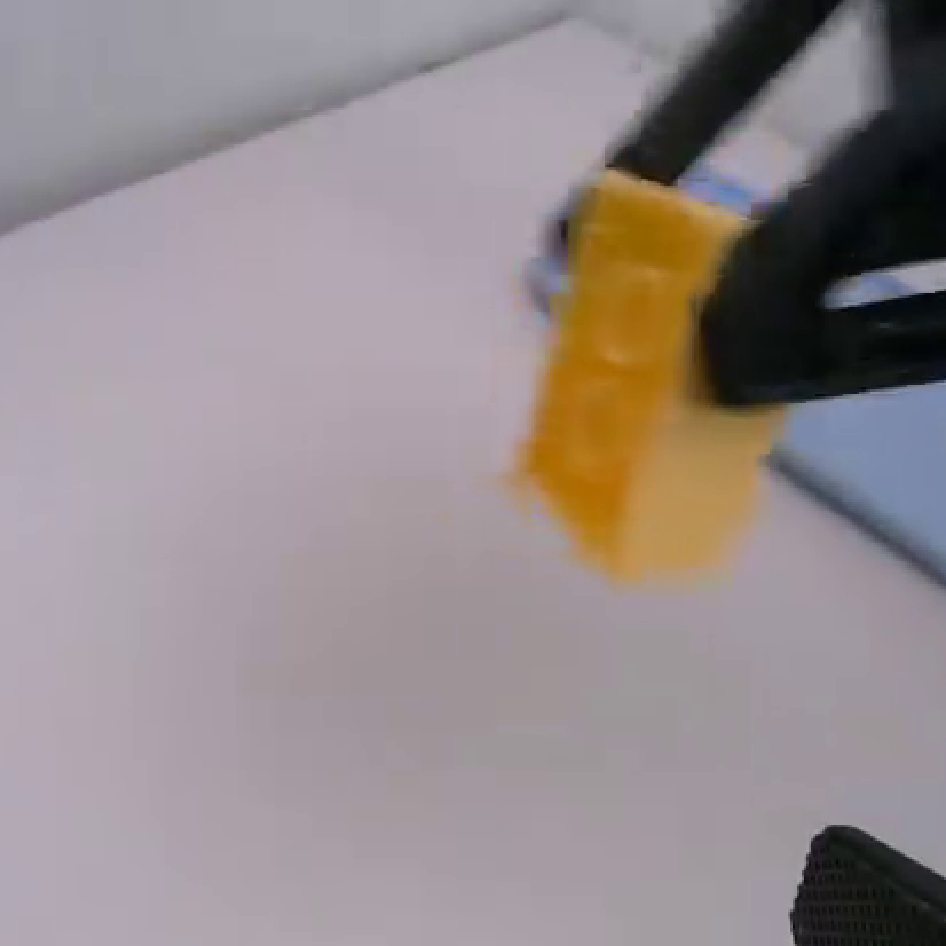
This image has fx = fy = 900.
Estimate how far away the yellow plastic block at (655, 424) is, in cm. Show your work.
Actual size ≈ 4.7 cm
Opposite edges: (617, 578), (709, 207)
Size in the image = √((709 − 617)² + (578 − 207)²) = 382 px
Depth = focal length × actual size ÷ size in the image = 900 × 4.7 ÷ 382 = 11.1 cm
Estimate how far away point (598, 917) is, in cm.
28.7
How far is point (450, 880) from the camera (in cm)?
27.9
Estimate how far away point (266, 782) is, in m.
0.28
